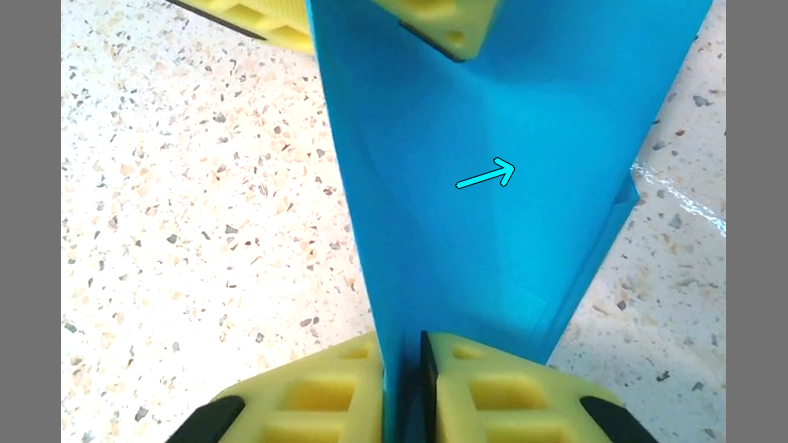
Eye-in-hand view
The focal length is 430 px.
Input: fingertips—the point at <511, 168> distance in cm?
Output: 5.2 cm.
